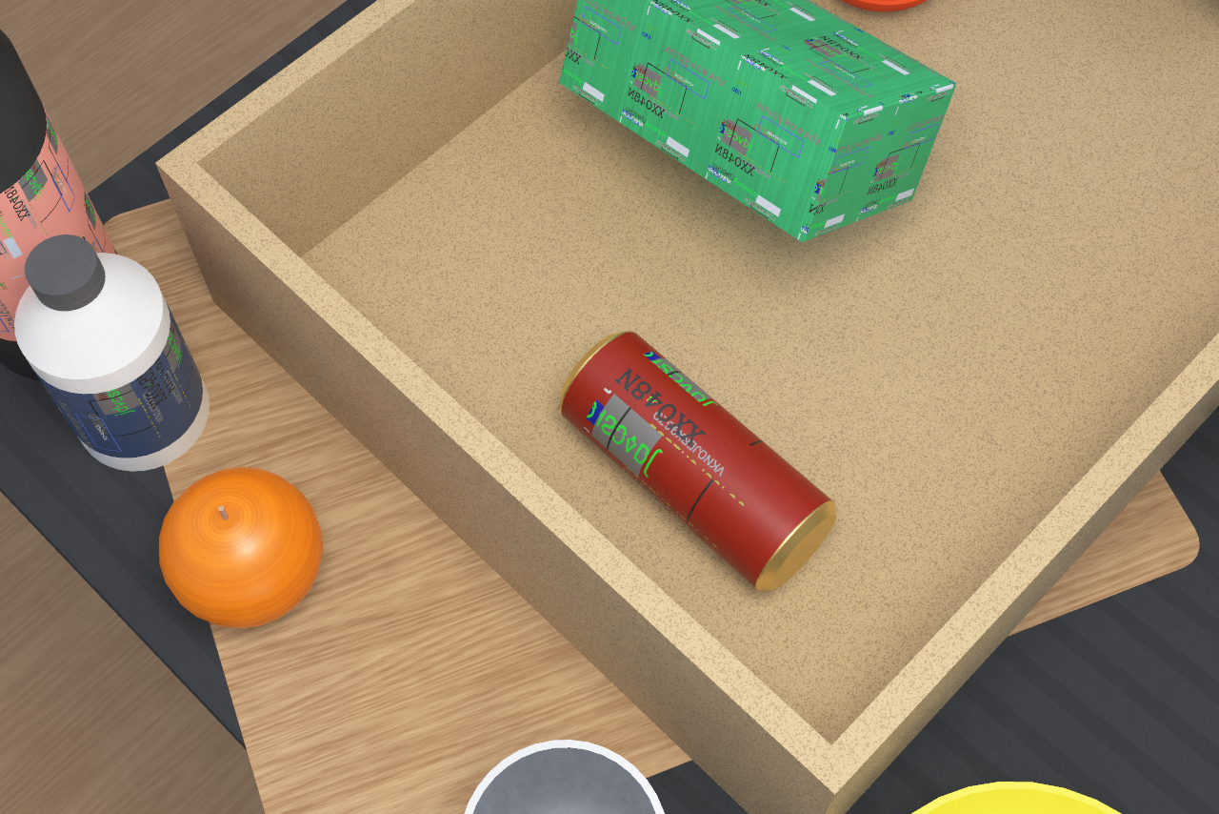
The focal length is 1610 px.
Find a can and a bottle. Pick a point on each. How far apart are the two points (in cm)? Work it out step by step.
Can: pixel (697, 459), depth ≈ 72.1 cm
Bottle: pixel (109, 355), depth ≈ 69.4 cm
Offset in the image plane ≈ 25.9 cm
Depth offset = 72.1 - 69.4 = 2.7 cm
Total distance = √(offset in the image plane² + depth offset²) = √(25.9² + 2.7²) = 26.0 cm
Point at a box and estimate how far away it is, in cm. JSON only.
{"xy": [765, 102], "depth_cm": 71.4}
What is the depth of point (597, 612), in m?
0.665
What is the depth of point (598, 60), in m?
0.776
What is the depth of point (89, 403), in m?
0.715
